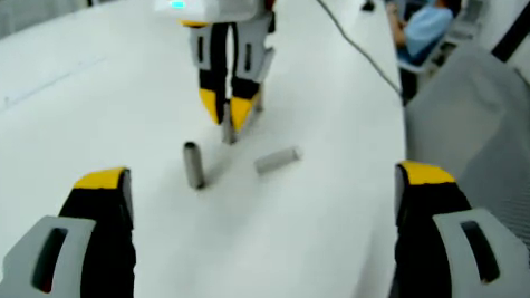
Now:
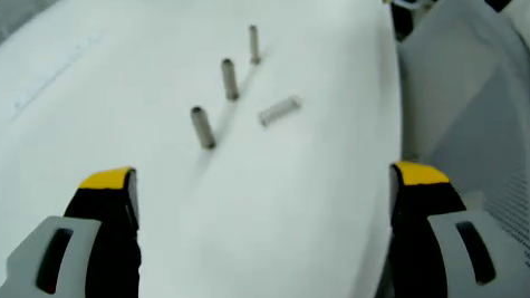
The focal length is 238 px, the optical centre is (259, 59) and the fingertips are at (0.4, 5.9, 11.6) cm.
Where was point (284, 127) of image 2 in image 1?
[281, 177]
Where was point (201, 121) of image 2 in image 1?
[193, 158]
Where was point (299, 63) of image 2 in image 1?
[302, 115]
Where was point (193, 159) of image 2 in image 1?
[180, 195]
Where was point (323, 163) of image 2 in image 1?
[319, 216]
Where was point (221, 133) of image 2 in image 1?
[213, 175]
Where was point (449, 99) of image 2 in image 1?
[455, 155]
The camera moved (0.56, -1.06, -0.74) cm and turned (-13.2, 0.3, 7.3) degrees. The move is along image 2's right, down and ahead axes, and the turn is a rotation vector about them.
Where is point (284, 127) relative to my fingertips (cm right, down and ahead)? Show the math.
Same point in image 1: (281, 177)
Lens distortion: too large to triangulate
Depth ≈ 25.5 cm
Right of the camera ≈ 2.7 cm
Down from the camera ≈ 7.5 cm
From the fingertips = (right, down, depth) − fingertips = (2.7, 7.5, 25.5) − (0.4, 5.9, 11.6) = (2.3, 1.6, 13.9) cm
Would closing now pinch that exact spot? no
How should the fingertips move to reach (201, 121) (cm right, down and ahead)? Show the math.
Same point in image 1: (193, 158)
Lens distortion: too large to triangulate
Depth ≈ 20.8 cm
Right of the camera ≈ -5.3 cm
Down from the camera ≈ 5.6 cm
From the fingertips = (right, down, depth) − fingertips = (-5.3, 5.6, 20.8) − (0.4, 5.9, 11.6) = (-5.7, -0.3, 9.2) cm
Would closing now pinch that exact spot? no
